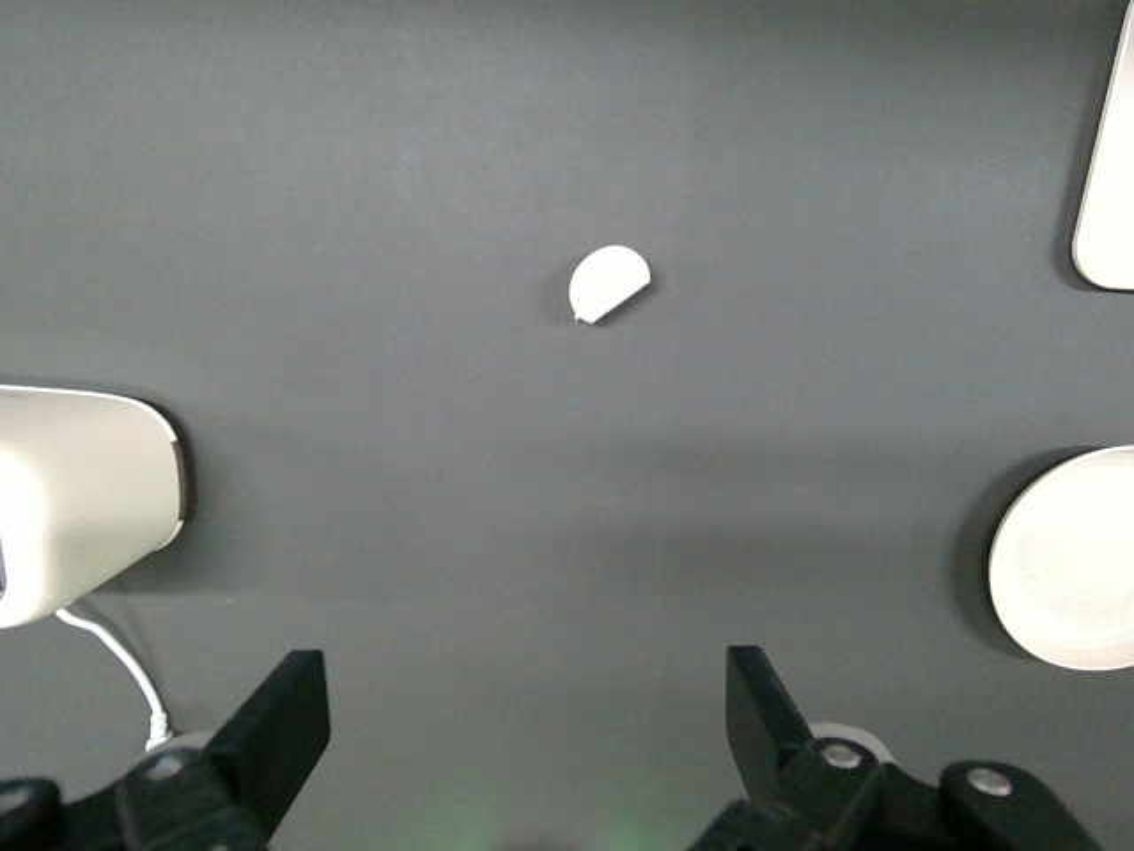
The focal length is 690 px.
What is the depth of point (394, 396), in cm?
56.3
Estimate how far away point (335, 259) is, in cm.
53.9
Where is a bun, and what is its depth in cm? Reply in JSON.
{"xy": [606, 282], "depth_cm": 50.9}
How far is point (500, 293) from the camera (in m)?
0.542
